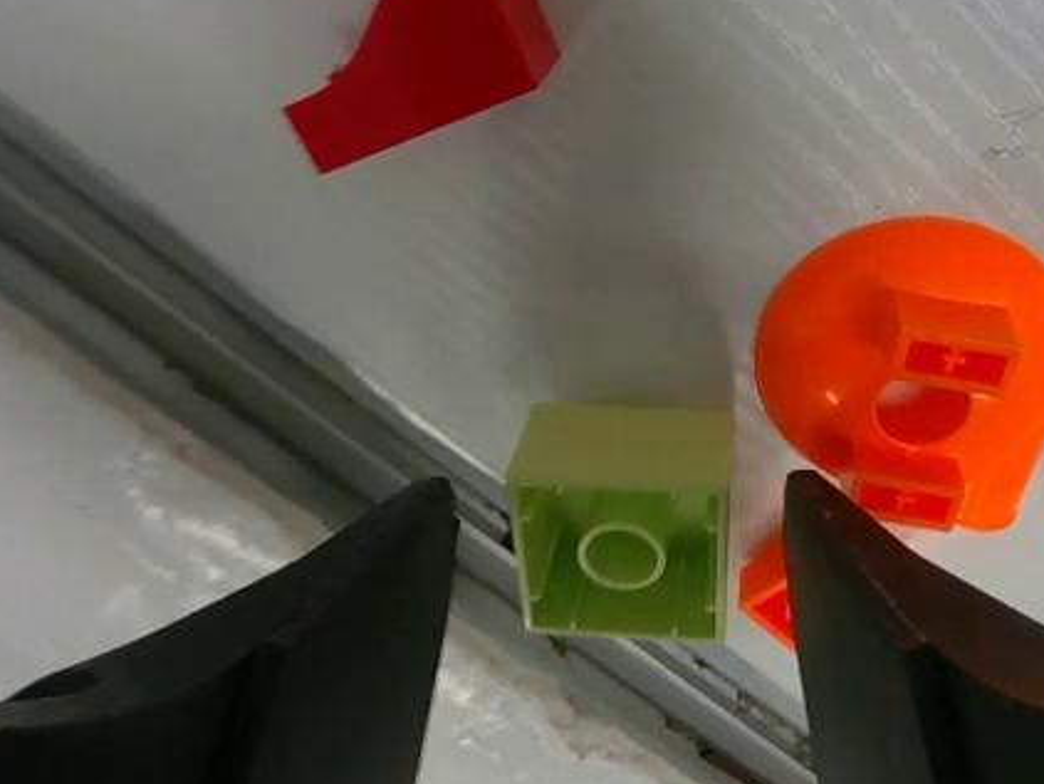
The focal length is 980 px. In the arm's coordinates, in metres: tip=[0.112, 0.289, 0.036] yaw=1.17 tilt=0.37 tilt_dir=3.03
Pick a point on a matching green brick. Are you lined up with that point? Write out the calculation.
Matching green brick: at (617, 485)
Going straight down, the gripper lands at: (619, 494)
Offset right in the picture ≈ 0.001 m
Offset up in the picture ≈ 0.008 m
Picture right, in the arm's axes = (cos(yaw), sin(yaw)) = (cos(1.17), sin(1.17)) = (0.390, 0.921)
Picture up, in the arm's axes = (-sin(yaw), cos(yaw)) = (-0.921, 0.390)
Move = offset right · picture right + offset up · picture up = 0.001 · (0.390, 0.921) + 0.008 · (-0.921, 0.390) = (-0.007, 0.004) m
Target = tip + move = (0.112, 0.289) + (-0.007, 0.004) = (0.105, 0.293) m
Length of the move = √((-0.007)² + 0.004²) = 0.008 m
Lined up (within 0.02 m)? 0.008 < 0.02, so yes
